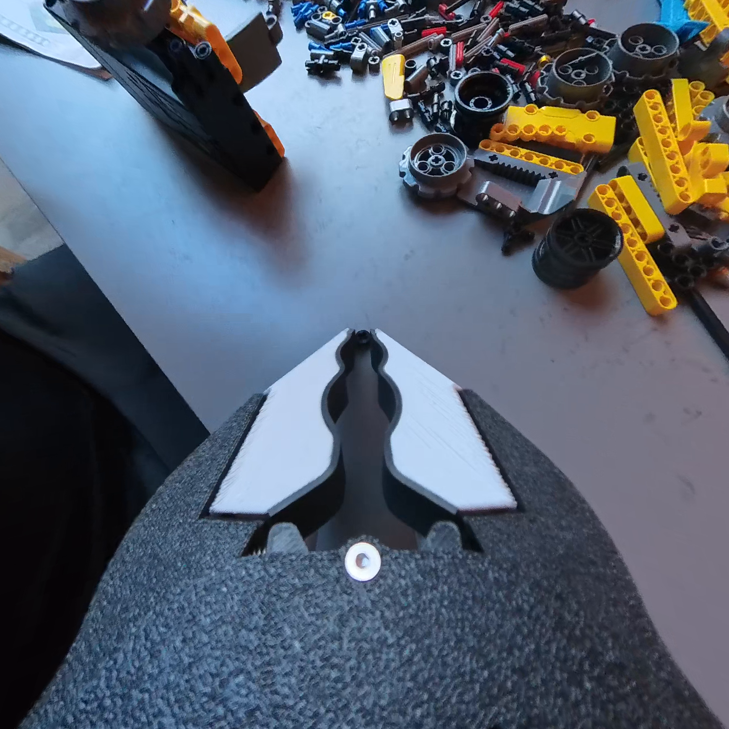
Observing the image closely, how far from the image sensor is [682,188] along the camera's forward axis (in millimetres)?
144

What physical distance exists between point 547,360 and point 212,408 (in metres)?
0.162

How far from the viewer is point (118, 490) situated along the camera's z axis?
8.76 inches

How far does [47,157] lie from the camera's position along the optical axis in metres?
0.211

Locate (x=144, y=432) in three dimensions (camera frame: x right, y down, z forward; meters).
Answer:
(-0.172, 0.054, 0.241)

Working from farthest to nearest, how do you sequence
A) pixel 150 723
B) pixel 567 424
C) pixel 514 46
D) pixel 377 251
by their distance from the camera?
pixel 514 46, pixel 377 251, pixel 567 424, pixel 150 723

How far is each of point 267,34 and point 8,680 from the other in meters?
0.354

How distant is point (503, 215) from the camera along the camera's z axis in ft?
0.528

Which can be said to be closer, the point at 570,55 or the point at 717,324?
the point at 717,324

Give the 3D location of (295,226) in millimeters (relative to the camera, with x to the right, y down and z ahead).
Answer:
(-40, -79, 177)

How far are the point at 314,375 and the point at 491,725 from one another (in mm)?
84

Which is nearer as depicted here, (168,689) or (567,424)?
(168,689)

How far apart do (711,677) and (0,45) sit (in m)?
0.575

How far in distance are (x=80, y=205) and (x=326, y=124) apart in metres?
0.165

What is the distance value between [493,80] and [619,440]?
19.9cm

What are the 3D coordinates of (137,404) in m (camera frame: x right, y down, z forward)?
(-0.183, 0.032, 0.248)

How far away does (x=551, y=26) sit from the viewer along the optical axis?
0.192 metres

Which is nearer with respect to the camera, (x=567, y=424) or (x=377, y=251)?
(x=567, y=424)

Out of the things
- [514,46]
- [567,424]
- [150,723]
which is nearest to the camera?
[150,723]

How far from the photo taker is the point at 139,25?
0.103 metres

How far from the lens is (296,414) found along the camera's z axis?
87mm

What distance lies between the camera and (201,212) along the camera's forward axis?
7.34 inches

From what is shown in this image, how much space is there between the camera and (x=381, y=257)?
0.167m
